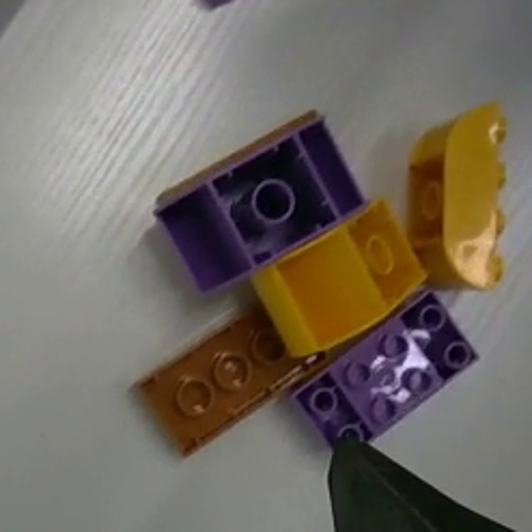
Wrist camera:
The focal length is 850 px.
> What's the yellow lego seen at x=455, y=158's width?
3.1 centimetres
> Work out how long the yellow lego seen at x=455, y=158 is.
5.5 centimetres
